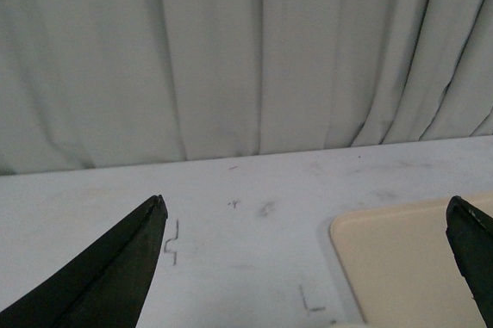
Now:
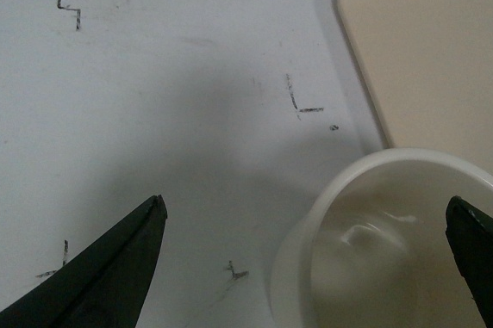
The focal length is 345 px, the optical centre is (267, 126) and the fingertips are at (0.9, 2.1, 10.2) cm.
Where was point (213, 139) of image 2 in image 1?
out of view
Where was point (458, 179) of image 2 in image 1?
out of view
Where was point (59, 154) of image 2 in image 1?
out of view
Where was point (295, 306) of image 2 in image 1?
out of view
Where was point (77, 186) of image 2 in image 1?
out of view
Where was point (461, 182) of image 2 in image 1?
out of view
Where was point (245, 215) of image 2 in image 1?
out of view
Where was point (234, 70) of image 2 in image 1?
[266, 284]
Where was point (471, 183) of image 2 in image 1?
out of view
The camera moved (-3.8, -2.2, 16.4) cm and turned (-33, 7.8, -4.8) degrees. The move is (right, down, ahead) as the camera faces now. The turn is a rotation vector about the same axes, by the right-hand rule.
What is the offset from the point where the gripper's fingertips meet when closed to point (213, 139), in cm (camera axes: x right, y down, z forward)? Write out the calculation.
In image 1: out of view, so can't triangulate
Estimated depth: about 20.7 cm
Right of the camera = (x - centre x) * depth / focal length = (213 - 267) * 20.7 / 345 = -3.2 cm
Down from the camera = (y - centre y) * depth / focal length = (139 - 126) * 20.7 / 345 = 0.8 cm
Offset = (right, down, depth) - fingertips = (-3.2, 0.8, 20.7) - (0.9, 2.1, 10.2) = (-4.1, -1.3, 10.5) cm
Between the fingers? no
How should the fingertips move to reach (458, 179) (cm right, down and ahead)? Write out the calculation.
In image 1: out of view, so can't triangulate
Estimated depth: about 13.3 cm
Right of the camera = (x - centre x) * depth / focal length = (458 - 267) * 13.3 / 345 = 7.4 cm
Down from the camera = (y - centre y) * depth / focal length = (179 - 126) * 13.3 / 345 = 2.0 cm
Offset = (right, down, depth) - fingertips = (7.4, 2.0, 13.3) - (0.9, 2.1, 10.2) = (6.5, -0.1, 3.1) cm
Between the fingers? no
